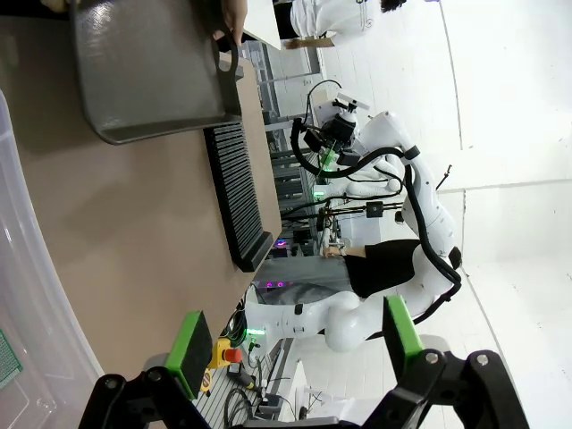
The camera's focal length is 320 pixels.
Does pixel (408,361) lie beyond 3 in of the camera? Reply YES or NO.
YES
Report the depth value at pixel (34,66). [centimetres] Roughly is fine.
25 cm
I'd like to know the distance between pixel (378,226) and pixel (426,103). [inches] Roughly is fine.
87 in
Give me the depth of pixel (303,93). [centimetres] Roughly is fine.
382 cm
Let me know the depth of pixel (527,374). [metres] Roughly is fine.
2.39 m
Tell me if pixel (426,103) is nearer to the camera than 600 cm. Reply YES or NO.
YES
